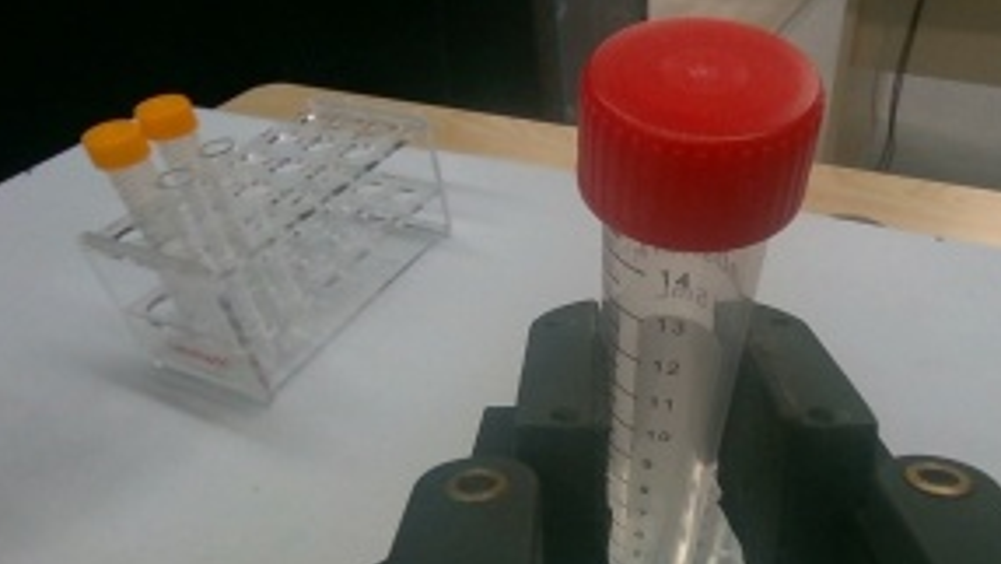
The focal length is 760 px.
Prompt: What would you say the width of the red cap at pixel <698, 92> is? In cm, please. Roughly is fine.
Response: 2 cm

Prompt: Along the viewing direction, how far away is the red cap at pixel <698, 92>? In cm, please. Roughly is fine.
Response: 6 cm

